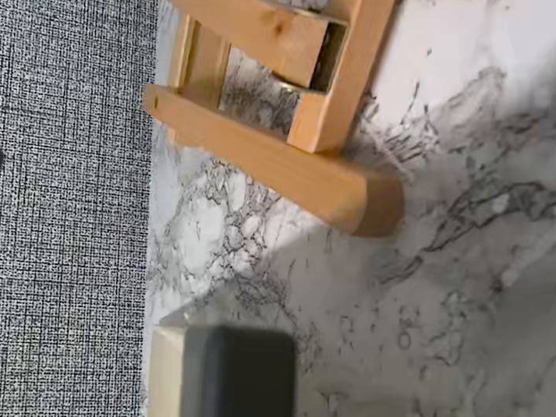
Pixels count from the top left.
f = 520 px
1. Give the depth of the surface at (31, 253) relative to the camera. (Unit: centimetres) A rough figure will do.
Somewhere near 59 centimetres.
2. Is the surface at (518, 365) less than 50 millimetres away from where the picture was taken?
no
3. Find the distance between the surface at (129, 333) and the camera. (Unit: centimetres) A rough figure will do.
Looks like 62 centimetres.
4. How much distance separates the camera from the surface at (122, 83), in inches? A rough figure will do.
Depth: 26 inches.
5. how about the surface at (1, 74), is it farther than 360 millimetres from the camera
yes
